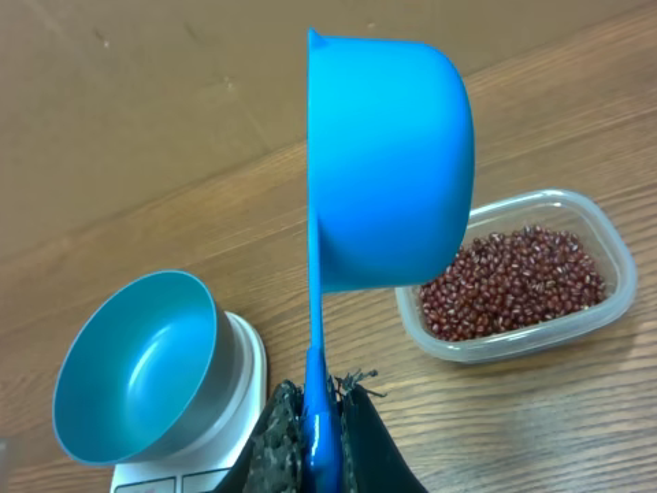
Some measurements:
**What depth does the camera see the spot at (x=56, y=415) at (cm)? Tell me briefly.**
The depth of the spot at (x=56, y=415) is 37.4 centimetres.

**distance the spot at (x=538, y=121) and the spot at (x=596, y=321)
Use cm. Tell me briefly.**
The spot at (x=538, y=121) and the spot at (x=596, y=321) sit about 28.1 centimetres from each other.

**Quick one: the spot at (x=159, y=128) nearer the lens than the spot at (x=256, y=300)? Answer yes or no.**
No

**please estimate depth for the spot at (x=596, y=321)
Use cm. Tell me briefly.**
The spot at (x=596, y=321) appears at a camera distance of 28.1 centimetres.

